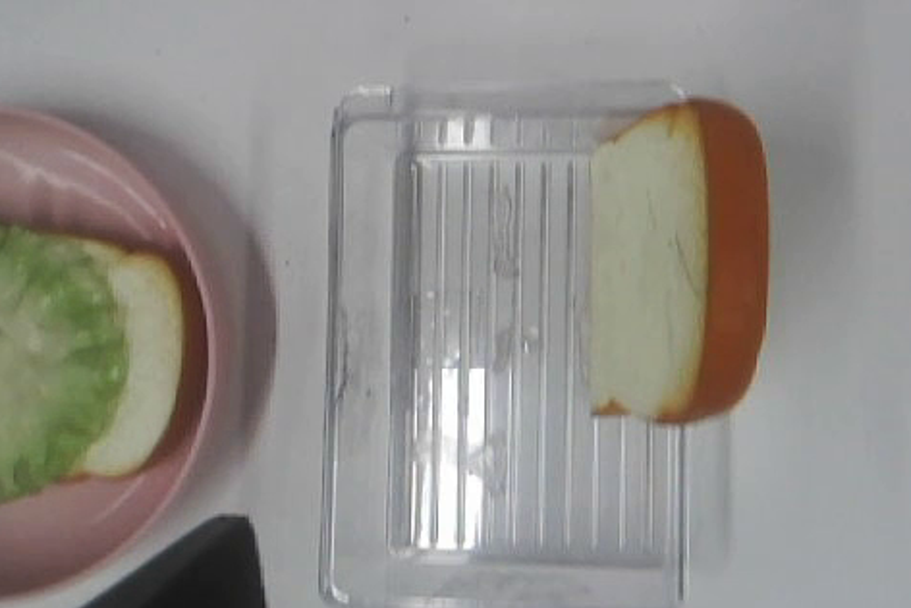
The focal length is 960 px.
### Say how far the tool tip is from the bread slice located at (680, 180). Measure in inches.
7.1 in

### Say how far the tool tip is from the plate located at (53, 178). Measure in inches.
15.2 in

